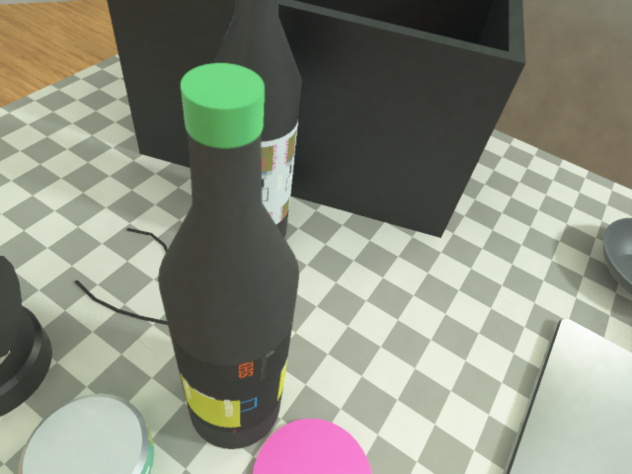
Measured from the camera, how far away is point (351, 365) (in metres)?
0.43

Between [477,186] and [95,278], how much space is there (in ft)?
1.53

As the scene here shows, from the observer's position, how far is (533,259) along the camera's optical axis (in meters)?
0.55

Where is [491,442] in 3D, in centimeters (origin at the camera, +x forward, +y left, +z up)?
(40.1, -14.9, -17.5)

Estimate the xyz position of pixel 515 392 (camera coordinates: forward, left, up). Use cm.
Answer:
(43.4, -18.4, -14.3)

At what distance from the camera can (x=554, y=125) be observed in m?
0.97

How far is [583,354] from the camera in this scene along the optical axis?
0.46m

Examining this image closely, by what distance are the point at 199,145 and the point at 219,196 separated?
24 mm

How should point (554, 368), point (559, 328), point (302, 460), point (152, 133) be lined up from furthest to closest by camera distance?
point (152, 133), point (559, 328), point (554, 368), point (302, 460)

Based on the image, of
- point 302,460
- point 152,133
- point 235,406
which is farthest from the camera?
point 152,133

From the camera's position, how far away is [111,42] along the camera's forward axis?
85.27 inches

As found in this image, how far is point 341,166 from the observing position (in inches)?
20.20

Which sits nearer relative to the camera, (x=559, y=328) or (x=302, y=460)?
(x=302, y=460)

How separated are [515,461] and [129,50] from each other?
1.702 ft

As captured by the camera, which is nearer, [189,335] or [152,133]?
[189,335]

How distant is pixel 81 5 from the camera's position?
2.36m

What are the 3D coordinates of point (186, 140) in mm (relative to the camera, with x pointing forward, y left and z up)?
(548, 150, 112)

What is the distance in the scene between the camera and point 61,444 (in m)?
0.33

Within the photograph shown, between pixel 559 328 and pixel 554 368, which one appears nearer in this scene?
pixel 554 368

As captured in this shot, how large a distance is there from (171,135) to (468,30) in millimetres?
401

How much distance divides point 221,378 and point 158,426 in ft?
0.48

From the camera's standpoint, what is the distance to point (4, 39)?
2.09m

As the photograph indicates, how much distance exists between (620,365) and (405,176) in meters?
0.28
